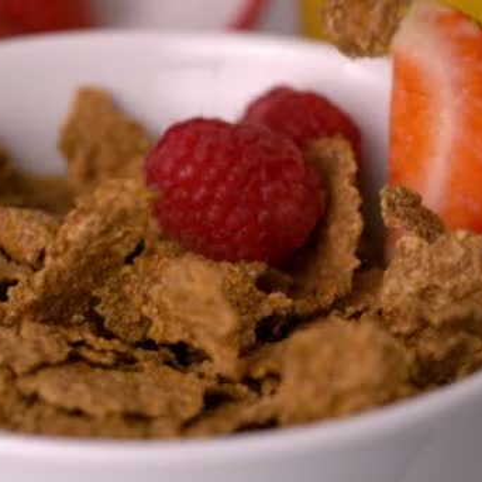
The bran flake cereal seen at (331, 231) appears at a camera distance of 21.3 cm.
